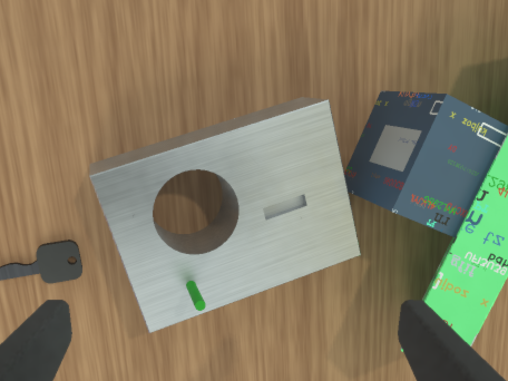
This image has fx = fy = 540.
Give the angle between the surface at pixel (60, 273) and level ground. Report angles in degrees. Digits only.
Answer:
0
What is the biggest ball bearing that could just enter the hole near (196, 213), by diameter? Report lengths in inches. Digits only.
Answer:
1.4
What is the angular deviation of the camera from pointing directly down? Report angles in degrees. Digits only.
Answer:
20
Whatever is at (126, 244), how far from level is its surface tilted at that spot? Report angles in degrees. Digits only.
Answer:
0
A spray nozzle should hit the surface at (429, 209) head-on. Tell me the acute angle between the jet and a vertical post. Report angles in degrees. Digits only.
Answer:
0
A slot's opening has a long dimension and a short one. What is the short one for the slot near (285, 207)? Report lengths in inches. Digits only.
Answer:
0.2
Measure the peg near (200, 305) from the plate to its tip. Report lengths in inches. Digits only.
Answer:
0.9
